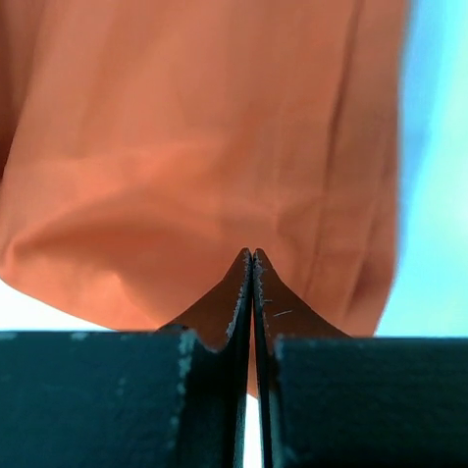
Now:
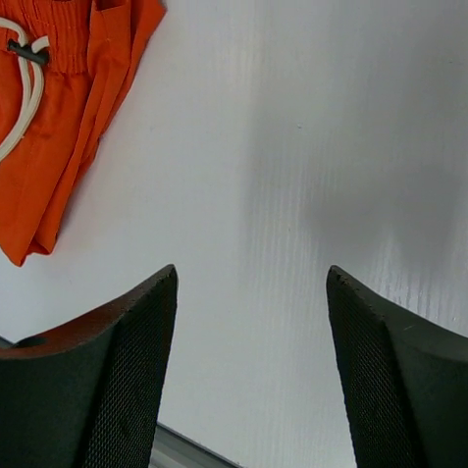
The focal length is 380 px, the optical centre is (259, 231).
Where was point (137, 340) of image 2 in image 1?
on the gripper
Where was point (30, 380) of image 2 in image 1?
on the gripper
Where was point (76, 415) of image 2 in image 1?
on the gripper
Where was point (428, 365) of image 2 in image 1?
on the gripper
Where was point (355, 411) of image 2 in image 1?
on the gripper
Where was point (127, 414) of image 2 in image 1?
on the gripper
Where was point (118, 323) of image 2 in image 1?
on the gripper
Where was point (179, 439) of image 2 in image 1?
out of view
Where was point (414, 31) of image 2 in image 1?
out of view
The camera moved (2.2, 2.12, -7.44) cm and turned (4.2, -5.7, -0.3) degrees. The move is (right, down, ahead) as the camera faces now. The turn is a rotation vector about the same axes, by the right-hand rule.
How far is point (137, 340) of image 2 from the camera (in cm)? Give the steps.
Same point in image 1: it moves with the camera, so can't triangulate
Estimated depth ≈ 9.9 cm
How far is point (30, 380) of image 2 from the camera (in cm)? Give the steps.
Same point in image 1: it moves with the camera, so can't triangulate
Estimated depth ≈ 5.8 cm
